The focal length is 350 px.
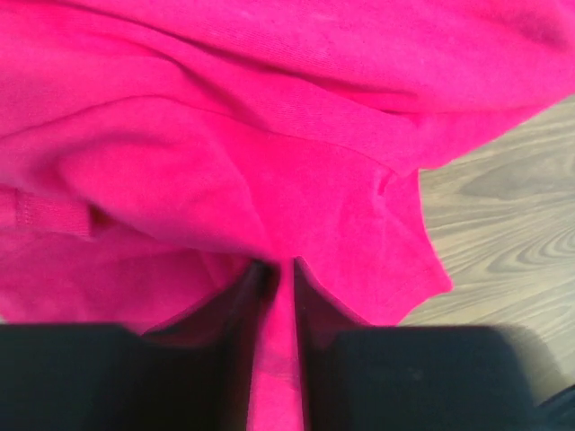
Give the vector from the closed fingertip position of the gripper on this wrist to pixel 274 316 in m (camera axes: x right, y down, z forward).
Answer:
(-0.001, 0.031, 0.031)

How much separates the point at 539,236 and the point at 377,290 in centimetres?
17.2

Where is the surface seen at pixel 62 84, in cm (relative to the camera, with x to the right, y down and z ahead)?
(-6.5, -3.9, 9.9)

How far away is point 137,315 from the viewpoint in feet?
0.497

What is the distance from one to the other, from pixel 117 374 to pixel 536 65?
10.14 inches

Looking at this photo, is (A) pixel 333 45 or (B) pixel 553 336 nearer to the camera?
(A) pixel 333 45

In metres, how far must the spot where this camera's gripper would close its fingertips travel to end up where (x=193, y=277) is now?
0.038

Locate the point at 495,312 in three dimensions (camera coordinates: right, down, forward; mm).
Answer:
(170, 76, 287)

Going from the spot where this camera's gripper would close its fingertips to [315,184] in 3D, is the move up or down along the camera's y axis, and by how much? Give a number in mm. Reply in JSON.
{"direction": "up", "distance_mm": 36}

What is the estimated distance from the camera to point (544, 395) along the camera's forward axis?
0.029m

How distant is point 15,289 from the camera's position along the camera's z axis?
127mm

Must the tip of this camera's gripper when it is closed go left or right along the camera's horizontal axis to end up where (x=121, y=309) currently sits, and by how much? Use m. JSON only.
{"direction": "left", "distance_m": 0.065}

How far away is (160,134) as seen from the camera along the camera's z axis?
0.116m

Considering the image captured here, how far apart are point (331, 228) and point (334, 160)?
0.118 feet

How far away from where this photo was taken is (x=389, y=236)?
0.205 metres

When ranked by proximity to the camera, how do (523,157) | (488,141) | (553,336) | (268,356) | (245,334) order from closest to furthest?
(245,334) < (268,356) < (488,141) < (523,157) < (553,336)

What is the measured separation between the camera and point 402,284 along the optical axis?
0.221m

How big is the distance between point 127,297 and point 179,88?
3.47 inches

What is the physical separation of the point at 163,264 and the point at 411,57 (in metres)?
0.144

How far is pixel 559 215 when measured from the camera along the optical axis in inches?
11.49

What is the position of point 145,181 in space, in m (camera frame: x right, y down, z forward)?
(-0.048, -0.013, 0.118)

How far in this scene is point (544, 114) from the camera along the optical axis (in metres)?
0.248

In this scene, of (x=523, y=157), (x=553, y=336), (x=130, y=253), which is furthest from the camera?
(x=553, y=336)

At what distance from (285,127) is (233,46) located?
0.118ft

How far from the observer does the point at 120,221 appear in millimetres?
122

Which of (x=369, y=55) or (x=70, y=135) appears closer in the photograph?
(x=70, y=135)
